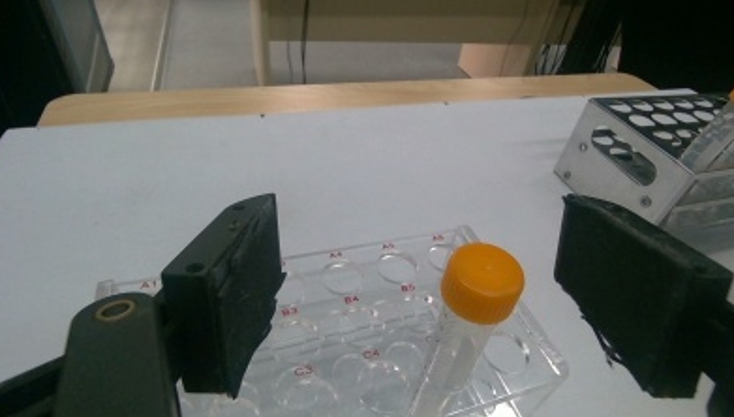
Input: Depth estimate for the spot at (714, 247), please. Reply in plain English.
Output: In camera coordinates, the spot at (714, 247) has a depth of 31.3 centimeters.
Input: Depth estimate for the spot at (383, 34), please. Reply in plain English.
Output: In camera coordinates, the spot at (383, 34) has a depth of 151.9 centimeters.
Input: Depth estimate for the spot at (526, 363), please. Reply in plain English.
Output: In camera coordinates, the spot at (526, 363) has a depth of 14.5 centimeters.
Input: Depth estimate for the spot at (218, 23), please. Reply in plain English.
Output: In camera coordinates, the spot at (218, 23) has a depth of 248.0 centimeters.
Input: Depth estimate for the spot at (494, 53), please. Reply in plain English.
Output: In camera coordinates, the spot at (494, 53) has a depth of 194.5 centimeters.
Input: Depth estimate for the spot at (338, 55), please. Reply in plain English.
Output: In camera coordinates, the spot at (338, 55) has a depth of 224.1 centimeters.
